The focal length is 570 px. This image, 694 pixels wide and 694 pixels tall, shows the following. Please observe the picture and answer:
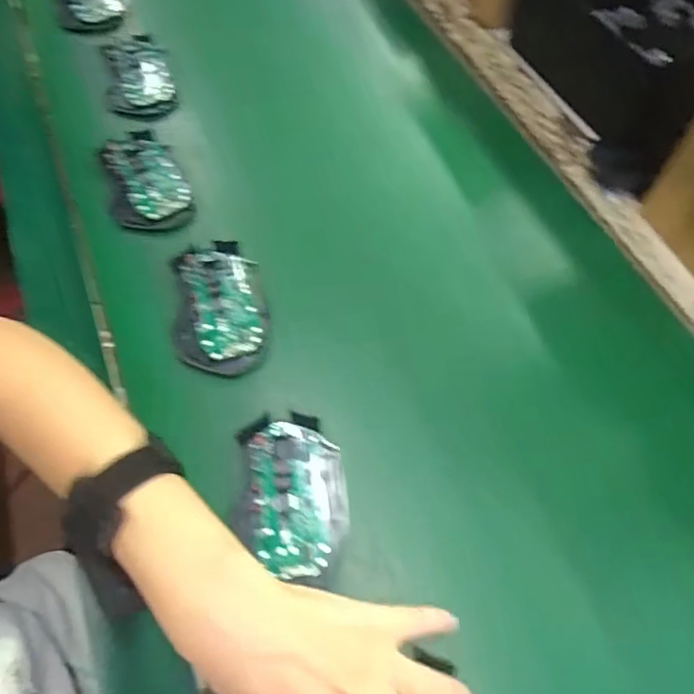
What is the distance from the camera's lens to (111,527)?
0.28m

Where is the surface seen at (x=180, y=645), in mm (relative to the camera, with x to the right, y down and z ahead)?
(-77, 139, 265)

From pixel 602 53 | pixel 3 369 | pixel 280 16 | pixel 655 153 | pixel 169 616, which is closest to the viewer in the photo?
pixel 169 616

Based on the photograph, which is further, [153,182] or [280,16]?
[280,16]

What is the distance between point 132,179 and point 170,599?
15.49 inches

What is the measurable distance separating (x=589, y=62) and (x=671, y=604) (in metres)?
0.58

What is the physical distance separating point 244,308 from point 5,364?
171mm

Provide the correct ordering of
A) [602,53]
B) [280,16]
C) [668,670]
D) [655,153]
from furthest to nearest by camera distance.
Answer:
[280,16]
[602,53]
[655,153]
[668,670]

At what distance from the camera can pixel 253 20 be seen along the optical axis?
133.7 centimetres

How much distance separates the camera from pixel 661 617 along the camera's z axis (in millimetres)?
448

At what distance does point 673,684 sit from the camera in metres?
0.43

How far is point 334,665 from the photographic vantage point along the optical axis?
10.37 inches

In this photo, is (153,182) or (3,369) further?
(153,182)

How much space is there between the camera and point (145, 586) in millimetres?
274

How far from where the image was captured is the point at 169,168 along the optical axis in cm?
53.2

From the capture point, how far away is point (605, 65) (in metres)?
0.67

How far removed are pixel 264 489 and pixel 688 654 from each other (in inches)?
13.65

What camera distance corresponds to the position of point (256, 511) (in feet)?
1.20

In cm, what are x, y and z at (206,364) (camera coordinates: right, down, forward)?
(-10.6, 1.3, 43.0)

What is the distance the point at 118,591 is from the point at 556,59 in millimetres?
699

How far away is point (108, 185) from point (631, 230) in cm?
46.3

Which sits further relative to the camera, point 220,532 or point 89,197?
point 89,197

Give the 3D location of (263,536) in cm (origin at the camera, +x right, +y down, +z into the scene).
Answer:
(-5.2, 11.9, 35.8)
